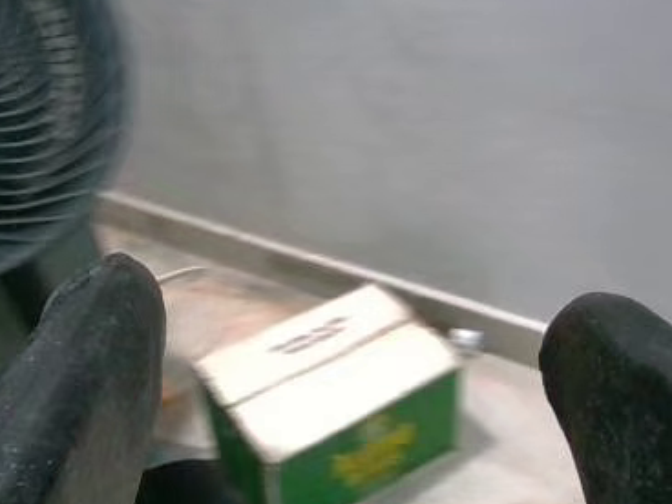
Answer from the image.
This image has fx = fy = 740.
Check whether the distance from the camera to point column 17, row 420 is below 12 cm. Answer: Yes.
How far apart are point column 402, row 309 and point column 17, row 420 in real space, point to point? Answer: 0.924 m.
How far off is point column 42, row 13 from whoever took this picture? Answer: 0.434 m.
